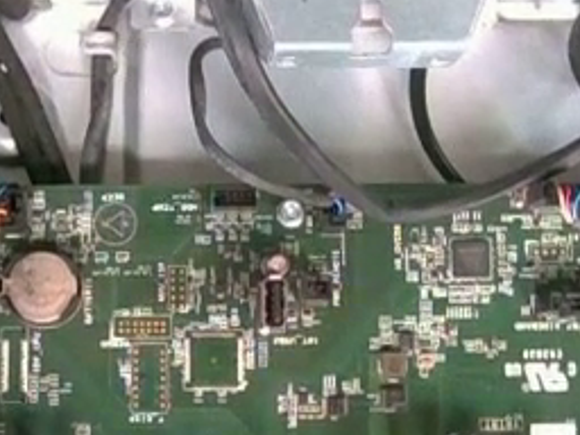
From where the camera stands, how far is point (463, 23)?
0.625 ft

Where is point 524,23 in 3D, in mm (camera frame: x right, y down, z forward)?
(71, -59, 296)

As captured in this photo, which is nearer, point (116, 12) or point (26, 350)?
point (26, 350)

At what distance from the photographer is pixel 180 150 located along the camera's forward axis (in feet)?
0.91

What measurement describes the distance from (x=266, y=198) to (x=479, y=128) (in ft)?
0.23

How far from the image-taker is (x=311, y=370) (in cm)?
25.6

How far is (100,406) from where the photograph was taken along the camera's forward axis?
0.812ft

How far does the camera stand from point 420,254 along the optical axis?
0.27 metres

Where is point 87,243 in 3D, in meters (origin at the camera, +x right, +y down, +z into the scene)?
(-0.058, 0.007, 0.256)

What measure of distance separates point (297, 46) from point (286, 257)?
0.09 metres

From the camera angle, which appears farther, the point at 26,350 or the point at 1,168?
the point at 1,168

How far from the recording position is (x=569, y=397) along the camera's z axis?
10.32 inches

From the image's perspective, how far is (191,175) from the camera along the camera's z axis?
0.905 ft

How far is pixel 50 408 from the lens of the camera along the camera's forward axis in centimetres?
24.6

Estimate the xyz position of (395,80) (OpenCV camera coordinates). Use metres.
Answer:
(0.031, -0.041, 0.286)

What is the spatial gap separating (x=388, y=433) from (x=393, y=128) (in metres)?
0.09

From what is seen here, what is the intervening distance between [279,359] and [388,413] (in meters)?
0.03

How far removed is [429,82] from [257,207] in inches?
2.66

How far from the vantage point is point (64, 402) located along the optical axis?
0.809ft

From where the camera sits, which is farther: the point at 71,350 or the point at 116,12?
the point at 116,12

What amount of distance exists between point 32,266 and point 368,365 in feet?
0.33
